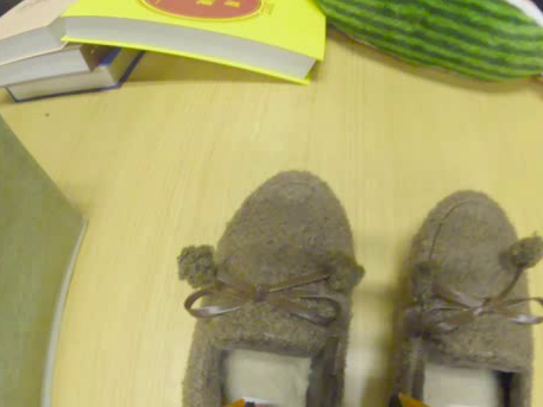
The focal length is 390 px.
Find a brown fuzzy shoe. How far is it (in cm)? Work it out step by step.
Pixel: (267, 303)
Edge pixels: (191, 355), (345, 350)
Apparent size = √((345 − 191)² + (355 − 350)²) = 154 px
Actual size ≈ 7.3 cm
Depth = focal length × actual size ÷ apparent size = 390 × 7.3 ÷ 154 = 18.5 cm
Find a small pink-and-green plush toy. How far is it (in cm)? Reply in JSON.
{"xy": [416, 6], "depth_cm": 29.6}
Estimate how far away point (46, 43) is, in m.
0.250
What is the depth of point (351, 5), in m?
0.328
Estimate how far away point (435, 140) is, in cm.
33.2
